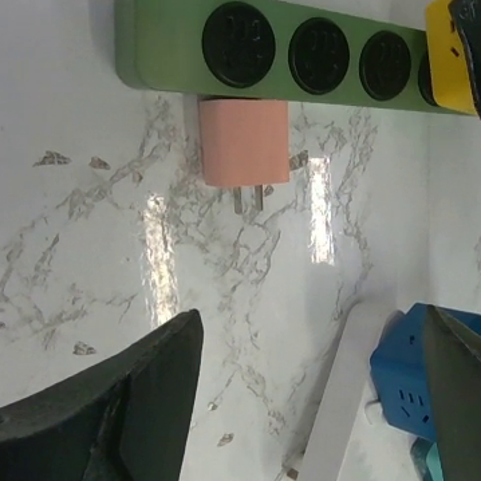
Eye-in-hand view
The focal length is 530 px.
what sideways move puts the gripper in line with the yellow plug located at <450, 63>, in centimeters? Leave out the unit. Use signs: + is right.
+7.2
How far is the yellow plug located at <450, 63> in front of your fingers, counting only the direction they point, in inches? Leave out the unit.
6.6
